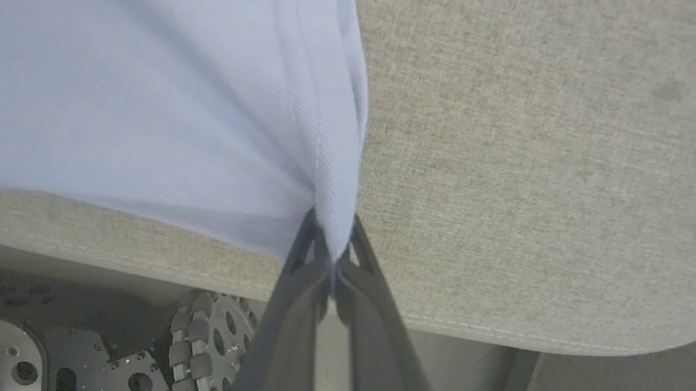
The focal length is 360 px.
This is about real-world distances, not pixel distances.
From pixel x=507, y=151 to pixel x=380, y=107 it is 5.6 cm.
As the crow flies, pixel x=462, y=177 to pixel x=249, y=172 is 8.7 cm.
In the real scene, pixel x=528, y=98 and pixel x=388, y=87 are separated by 5.9 cm, point to point.
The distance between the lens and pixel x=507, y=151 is 15.6 cm.
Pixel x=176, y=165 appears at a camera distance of 13.6 cm.
